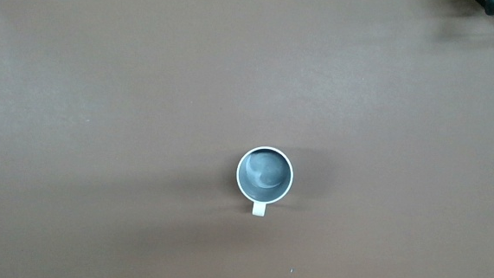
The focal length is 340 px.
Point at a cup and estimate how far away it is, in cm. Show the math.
Pixel: (264, 172)
Opposite edges: (241, 191), (291, 165)
Apparent span = sqrt((291 - 241)**2 + (191 - 165)**2) = 56 px
Actual span ~ 9.3 cm
Depth = focal length * actual span / apparent span = 340 * 9.3 / 56 = 56.5 cm
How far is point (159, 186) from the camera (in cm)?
58.5
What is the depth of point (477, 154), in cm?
56.6
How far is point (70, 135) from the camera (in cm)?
57.2
